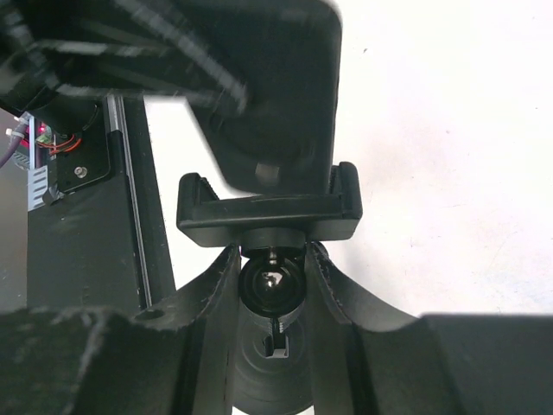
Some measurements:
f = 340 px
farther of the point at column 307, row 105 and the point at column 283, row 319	The point at column 307, row 105
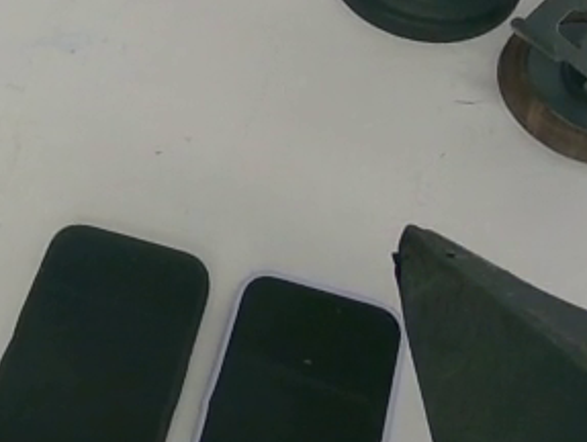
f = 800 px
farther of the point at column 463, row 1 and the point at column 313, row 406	The point at column 463, row 1
